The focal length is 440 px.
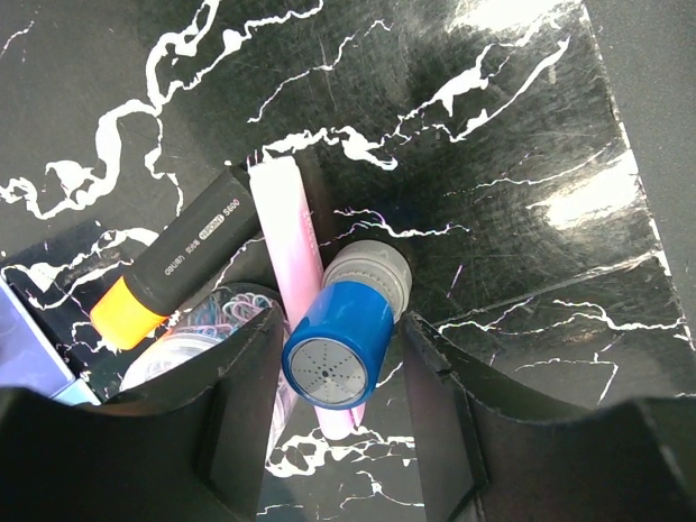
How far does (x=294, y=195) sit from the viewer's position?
153 mm

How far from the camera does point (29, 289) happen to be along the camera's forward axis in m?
0.224

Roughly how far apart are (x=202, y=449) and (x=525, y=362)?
141 mm

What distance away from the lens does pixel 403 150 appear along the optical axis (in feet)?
0.503

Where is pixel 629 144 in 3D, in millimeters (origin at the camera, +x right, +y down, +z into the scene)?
(88, -37, 136)

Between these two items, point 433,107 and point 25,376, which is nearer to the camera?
point 433,107

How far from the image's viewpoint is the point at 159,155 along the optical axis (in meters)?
0.176

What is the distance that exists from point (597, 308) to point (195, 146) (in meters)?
0.163

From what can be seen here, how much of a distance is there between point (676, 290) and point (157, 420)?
0.168 meters

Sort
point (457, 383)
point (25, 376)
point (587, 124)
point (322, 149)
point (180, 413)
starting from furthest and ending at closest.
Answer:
point (25, 376) → point (322, 149) → point (587, 124) → point (457, 383) → point (180, 413)

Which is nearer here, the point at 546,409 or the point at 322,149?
the point at 546,409

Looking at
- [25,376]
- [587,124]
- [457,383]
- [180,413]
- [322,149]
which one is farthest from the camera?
[25,376]

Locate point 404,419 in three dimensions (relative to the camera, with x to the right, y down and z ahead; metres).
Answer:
(0.026, 0.072, 0.199)

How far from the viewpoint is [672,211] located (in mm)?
141

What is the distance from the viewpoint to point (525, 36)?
0.433ft

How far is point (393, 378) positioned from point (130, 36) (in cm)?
17.0

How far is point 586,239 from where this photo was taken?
15.0 cm

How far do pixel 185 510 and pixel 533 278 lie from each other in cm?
13.6

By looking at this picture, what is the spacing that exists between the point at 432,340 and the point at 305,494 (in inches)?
6.54

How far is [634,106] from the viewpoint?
0.437ft

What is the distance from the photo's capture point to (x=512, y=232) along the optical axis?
155 mm

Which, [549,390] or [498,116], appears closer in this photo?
[498,116]

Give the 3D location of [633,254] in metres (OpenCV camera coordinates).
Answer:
(0.098, -0.002, 0.149)
